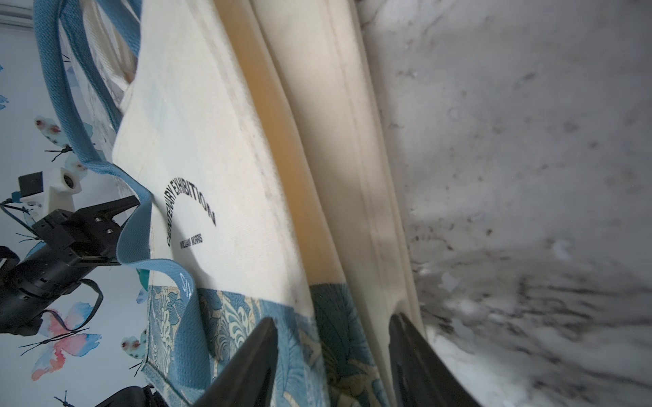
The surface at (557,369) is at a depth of 3 in.
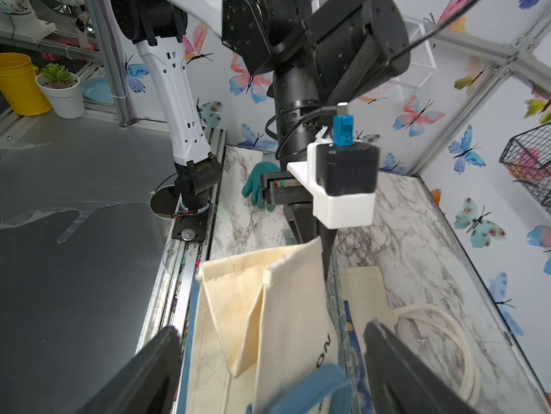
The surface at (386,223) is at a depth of 28 in.
